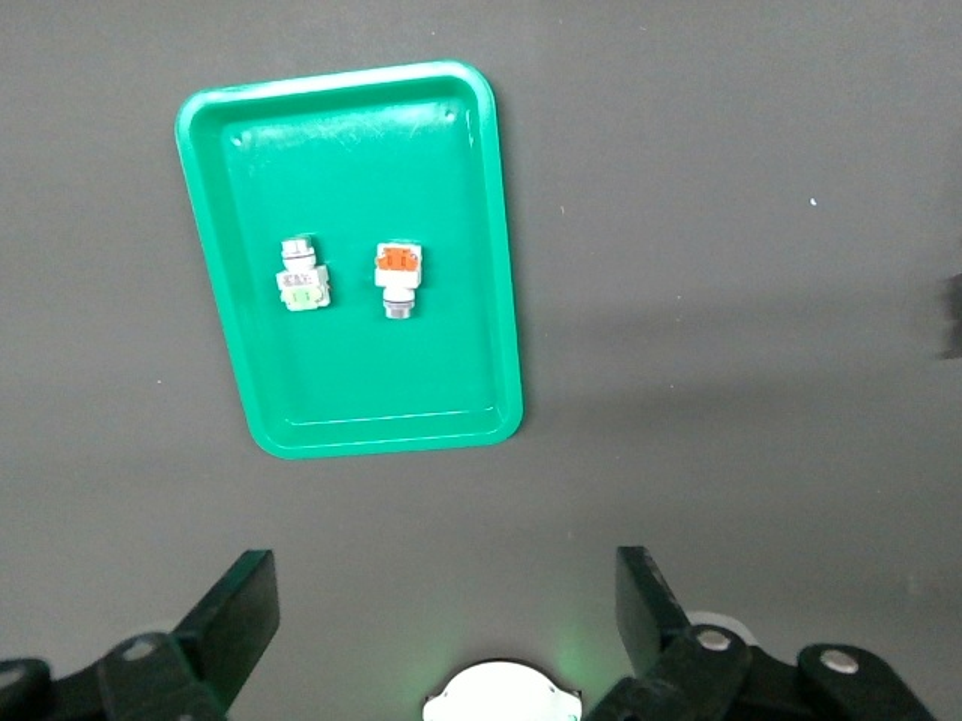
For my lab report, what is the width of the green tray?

263 millimetres

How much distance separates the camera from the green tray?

501 millimetres

